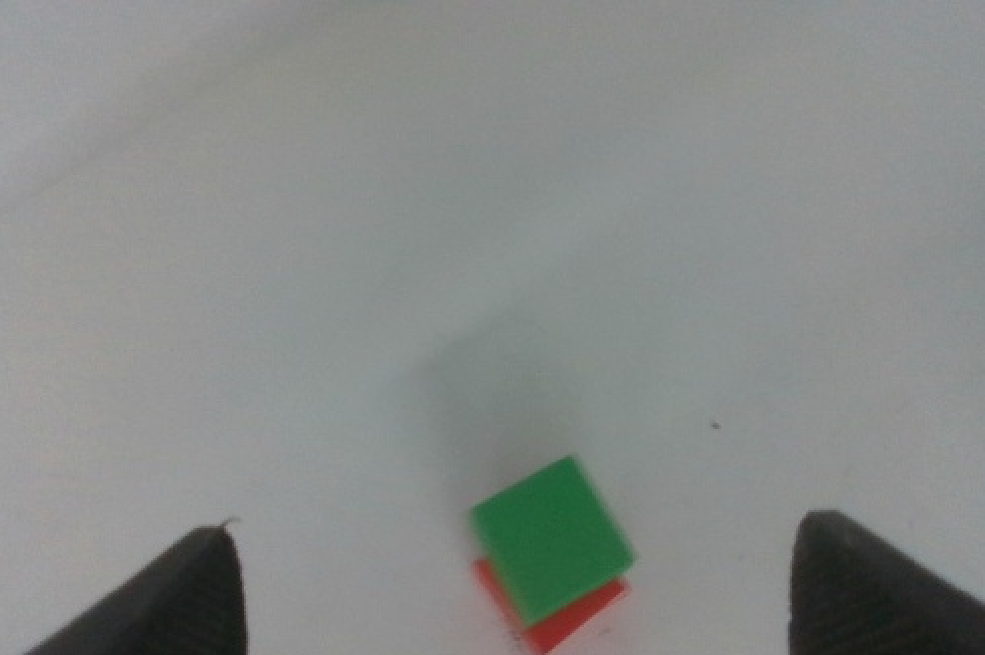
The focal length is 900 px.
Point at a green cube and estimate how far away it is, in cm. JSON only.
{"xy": [551, 536], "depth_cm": 35.7}
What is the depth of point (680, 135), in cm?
54.6
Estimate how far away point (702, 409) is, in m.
0.483
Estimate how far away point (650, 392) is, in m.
0.488
